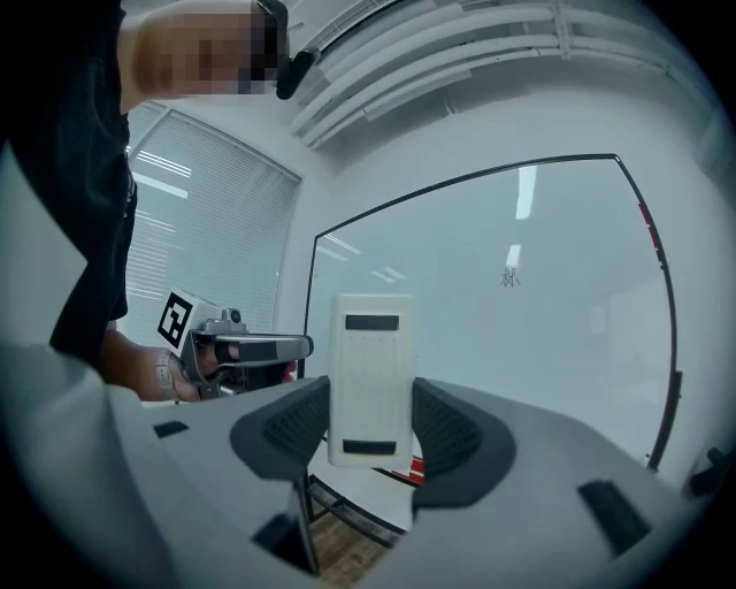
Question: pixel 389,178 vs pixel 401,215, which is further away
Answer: Pixel 389,178.

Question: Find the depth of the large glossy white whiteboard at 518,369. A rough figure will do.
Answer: 295 millimetres.

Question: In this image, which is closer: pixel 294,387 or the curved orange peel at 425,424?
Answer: Curved orange peel not found.

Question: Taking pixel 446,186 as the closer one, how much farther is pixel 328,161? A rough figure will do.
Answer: 937 millimetres.

